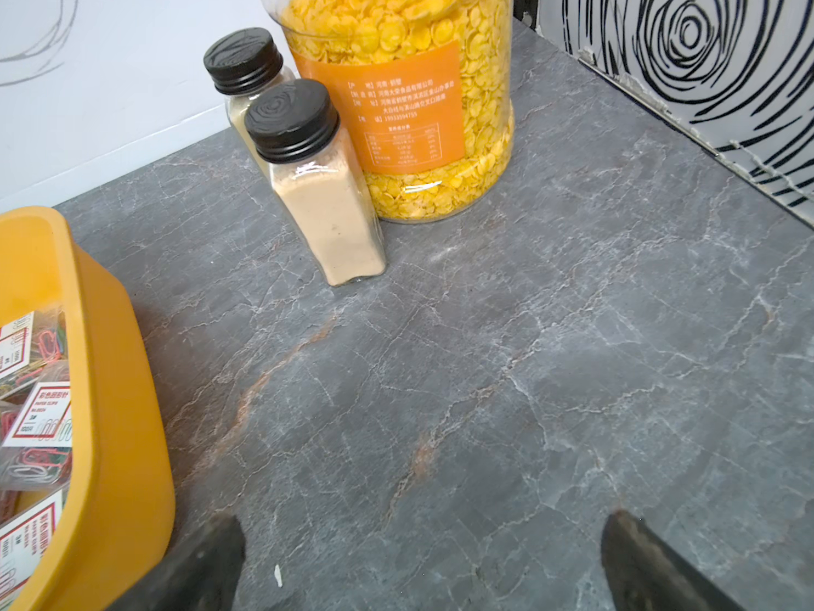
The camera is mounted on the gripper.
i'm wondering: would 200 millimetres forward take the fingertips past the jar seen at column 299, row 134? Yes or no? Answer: yes
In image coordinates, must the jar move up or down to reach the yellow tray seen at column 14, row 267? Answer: down
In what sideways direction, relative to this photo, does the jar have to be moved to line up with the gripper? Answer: right
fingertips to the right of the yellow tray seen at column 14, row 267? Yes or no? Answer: yes
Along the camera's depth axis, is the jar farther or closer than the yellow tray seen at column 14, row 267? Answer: closer
